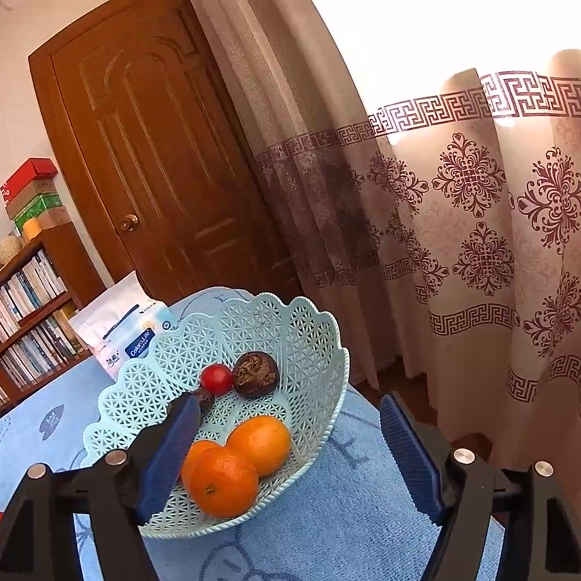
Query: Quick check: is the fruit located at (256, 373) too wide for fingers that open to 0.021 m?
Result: Yes.
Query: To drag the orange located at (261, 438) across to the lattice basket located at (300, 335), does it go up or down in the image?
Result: Up.
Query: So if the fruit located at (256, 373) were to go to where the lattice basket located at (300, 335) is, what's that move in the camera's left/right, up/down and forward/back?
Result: 0.034 m right, 0.029 m up, 0.008 m forward.
